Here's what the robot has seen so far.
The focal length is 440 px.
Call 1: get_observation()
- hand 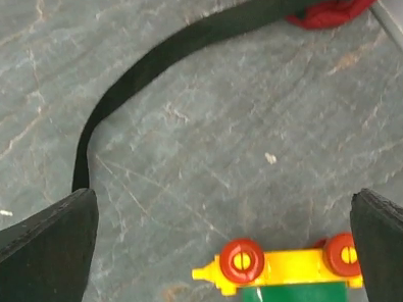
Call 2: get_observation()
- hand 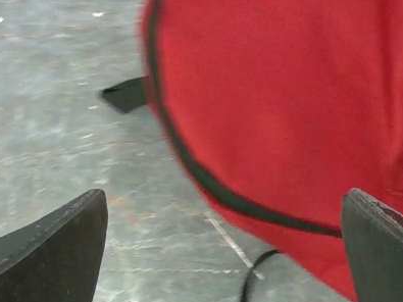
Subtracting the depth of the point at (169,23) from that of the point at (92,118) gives 100 mm.
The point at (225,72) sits 290 mm from the camera.
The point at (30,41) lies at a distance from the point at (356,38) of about 295 mm.
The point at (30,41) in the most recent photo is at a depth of 423 mm.
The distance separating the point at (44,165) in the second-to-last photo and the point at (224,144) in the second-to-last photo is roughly 141 mm.
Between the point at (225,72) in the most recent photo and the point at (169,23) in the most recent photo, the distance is 51 mm.
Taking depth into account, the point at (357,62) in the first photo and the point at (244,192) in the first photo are 154 mm apart.
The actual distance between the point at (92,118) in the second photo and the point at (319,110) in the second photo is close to 200 mm.
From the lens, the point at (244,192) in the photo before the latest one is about 337 mm away.
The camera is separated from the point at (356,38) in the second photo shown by 335 mm.
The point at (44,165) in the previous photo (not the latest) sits 351 mm from the camera.
